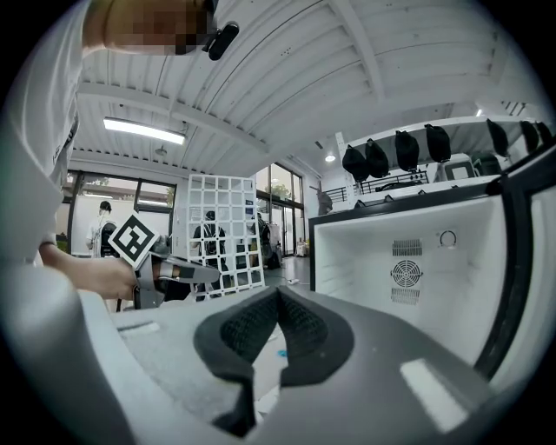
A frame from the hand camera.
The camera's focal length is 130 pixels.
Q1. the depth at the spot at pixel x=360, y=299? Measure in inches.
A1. 15 inches

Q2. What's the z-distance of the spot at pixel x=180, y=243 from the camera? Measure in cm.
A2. 239 centimetres

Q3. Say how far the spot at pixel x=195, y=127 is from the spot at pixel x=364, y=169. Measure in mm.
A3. 2433 millimetres

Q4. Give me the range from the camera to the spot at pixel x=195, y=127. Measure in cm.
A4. 164 centimetres

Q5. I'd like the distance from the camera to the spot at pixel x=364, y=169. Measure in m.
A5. 0.72 metres

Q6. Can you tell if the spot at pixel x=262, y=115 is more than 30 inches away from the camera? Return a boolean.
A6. true

